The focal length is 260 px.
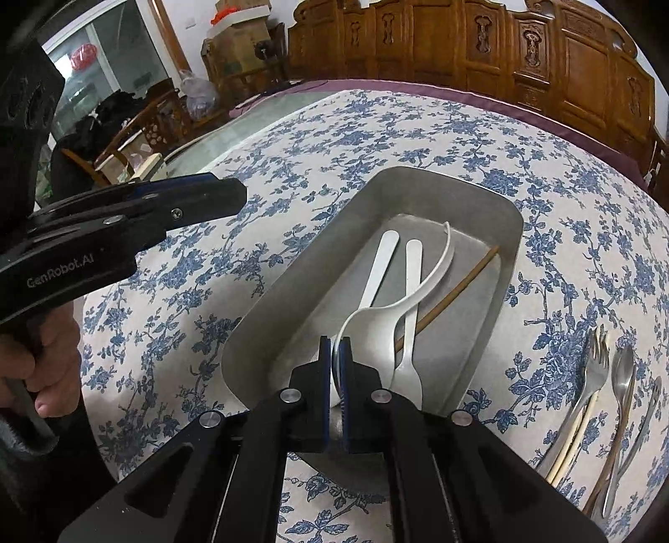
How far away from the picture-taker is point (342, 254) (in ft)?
0.660

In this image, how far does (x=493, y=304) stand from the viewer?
16.2 centimetres

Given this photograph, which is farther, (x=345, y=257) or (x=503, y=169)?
(x=503, y=169)

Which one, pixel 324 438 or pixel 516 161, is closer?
pixel 324 438

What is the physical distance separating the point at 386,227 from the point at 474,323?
117 millimetres

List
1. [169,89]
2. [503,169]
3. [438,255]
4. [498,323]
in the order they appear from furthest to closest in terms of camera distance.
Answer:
[169,89]
[503,169]
[438,255]
[498,323]

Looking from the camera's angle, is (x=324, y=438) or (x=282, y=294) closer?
(x=324, y=438)

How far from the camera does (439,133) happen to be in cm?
32.4

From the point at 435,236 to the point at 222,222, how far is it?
251 mm

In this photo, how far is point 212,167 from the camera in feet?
1.389

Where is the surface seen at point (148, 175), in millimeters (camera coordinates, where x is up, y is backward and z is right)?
(236, -426, -409)

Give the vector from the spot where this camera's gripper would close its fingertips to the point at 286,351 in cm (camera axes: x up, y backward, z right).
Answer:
(-1.5, -5.5, -3.5)

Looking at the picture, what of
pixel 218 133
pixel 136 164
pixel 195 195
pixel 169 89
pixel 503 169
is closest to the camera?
pixel 195 195

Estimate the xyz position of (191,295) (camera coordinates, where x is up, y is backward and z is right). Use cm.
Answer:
(-1.4, -24.2, -14.9)

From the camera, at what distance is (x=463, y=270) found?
18.7 centimetres

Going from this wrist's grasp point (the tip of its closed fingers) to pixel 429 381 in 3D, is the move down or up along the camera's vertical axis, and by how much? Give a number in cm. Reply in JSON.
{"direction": "down", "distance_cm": 2.8}

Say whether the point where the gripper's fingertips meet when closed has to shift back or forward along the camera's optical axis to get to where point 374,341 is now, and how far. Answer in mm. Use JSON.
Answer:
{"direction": "forward", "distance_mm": 27}

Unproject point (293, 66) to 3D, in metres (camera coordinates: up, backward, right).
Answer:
(1.479, -1.292, -0.272)

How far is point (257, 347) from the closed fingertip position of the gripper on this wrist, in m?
0.058

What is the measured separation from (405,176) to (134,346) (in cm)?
33.0

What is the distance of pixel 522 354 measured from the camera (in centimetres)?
14.0

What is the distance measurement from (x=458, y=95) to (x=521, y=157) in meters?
0.753

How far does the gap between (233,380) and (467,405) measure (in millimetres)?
144

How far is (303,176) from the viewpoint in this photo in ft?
1.050

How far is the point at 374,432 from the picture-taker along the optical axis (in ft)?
0.221

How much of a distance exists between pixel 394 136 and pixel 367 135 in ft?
0.145

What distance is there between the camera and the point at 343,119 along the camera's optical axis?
42.3 centimetres
